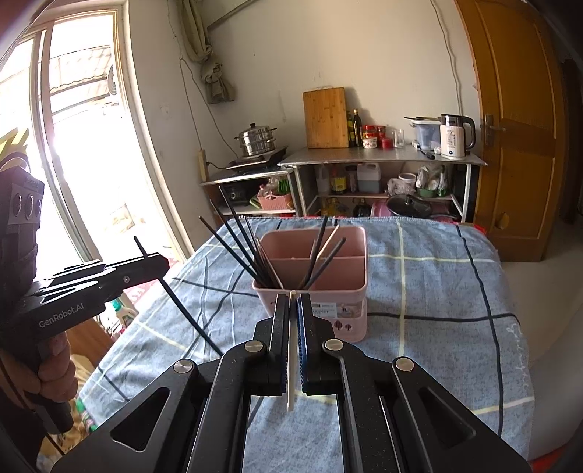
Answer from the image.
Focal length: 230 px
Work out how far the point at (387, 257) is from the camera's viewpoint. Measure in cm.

43.9

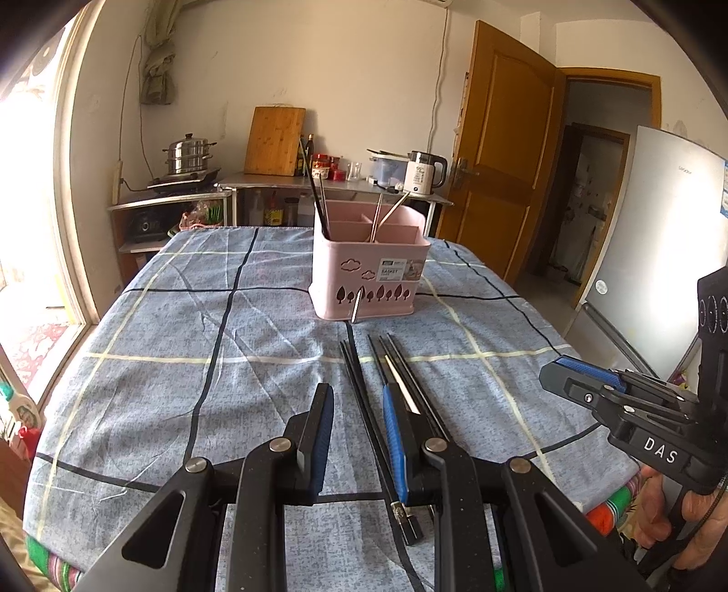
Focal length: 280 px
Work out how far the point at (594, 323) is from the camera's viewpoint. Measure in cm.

77.1

